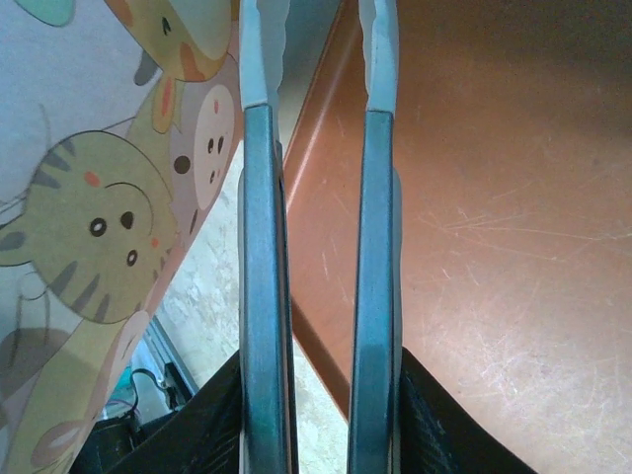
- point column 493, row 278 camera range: 16.0 centimeters
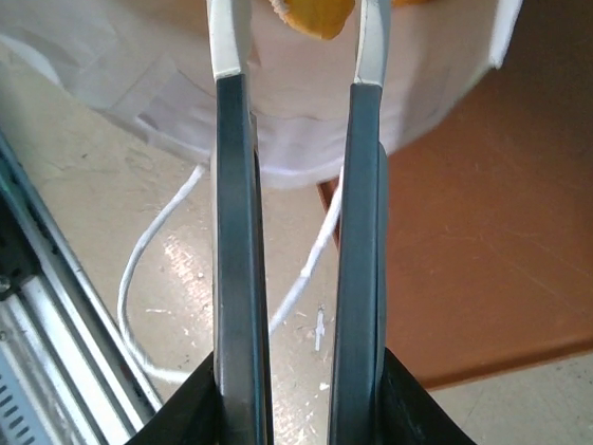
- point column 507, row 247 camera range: 30.7 centimeters
